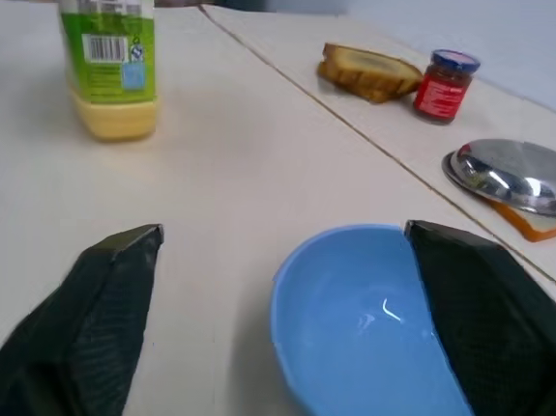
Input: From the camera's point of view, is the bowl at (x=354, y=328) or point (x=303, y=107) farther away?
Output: point (x=303, y=107)
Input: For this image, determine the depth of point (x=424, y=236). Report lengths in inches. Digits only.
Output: 3.8
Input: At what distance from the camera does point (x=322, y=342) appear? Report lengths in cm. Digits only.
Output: 19.2
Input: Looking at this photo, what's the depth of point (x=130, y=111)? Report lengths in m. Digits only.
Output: 0.298
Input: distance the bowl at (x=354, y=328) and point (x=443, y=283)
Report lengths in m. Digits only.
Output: 0.126
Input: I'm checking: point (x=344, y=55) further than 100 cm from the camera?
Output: No
